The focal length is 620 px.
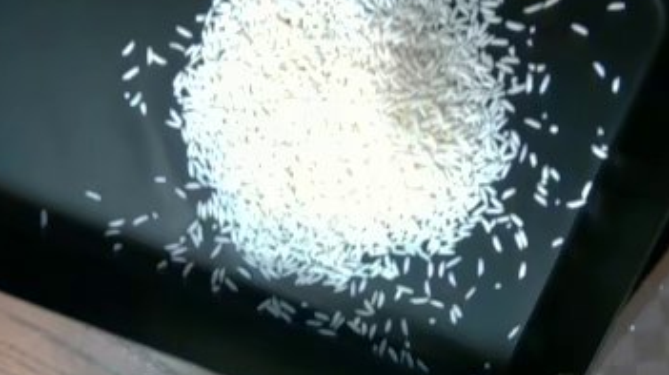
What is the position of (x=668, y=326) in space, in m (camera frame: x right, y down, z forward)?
(0.129, 0.054, 0.235)

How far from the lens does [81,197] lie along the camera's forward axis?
0.241m

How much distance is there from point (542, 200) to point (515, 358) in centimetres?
6.3

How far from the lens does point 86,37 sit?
9.02 inches

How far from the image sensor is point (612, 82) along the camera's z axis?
0.723 ft

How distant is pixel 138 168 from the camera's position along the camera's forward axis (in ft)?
0.776

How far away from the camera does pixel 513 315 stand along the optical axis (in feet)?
0.782

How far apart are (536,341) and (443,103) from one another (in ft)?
0.321

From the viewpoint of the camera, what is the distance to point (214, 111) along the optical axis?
0.754 feet

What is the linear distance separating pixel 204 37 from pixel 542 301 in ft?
0.527

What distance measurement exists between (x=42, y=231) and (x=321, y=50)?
0.129m

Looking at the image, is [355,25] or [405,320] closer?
[355,25]

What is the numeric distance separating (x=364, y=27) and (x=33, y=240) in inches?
5.94

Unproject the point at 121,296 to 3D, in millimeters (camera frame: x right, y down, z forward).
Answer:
(-79, 40, 230)

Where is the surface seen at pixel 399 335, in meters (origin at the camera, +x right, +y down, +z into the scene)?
(0.026, 0.058, 0.243)

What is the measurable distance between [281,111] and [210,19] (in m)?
0.041

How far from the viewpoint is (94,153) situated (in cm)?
23.7

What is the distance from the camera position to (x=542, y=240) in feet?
0.762

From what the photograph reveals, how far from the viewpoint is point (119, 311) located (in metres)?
0.218
